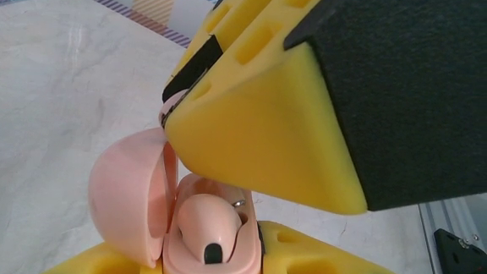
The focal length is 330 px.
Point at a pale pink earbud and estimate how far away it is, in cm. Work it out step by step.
Location: (210, 223)
Endpoints: (197, 258), (216, 196)
Apparent size = sqrt((216 - 197)^2 + (258 - 196)^2) = 65 px
Physical size: about 1.3 cm
Depth = focal length * physical size / apparent size = 330 * 1.3 / 65 = 6.6 cm
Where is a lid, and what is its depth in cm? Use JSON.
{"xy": [133, 181], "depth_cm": 6.3}
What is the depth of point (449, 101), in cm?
5.0
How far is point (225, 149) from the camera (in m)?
0.065
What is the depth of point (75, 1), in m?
0.618
